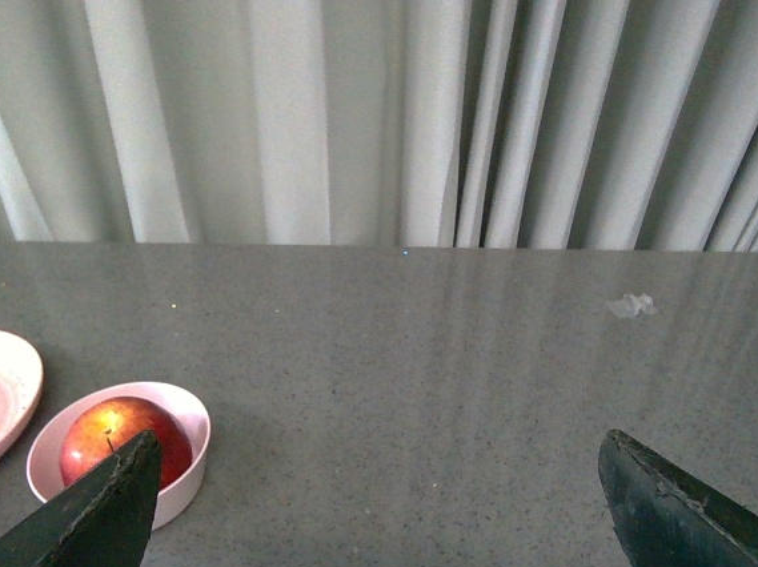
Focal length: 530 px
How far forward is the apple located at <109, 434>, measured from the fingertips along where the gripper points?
16.7 centimeters
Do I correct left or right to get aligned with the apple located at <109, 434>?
left
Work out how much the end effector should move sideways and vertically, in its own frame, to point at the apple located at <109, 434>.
14.5 centimeters left / 14.7 centimeters down
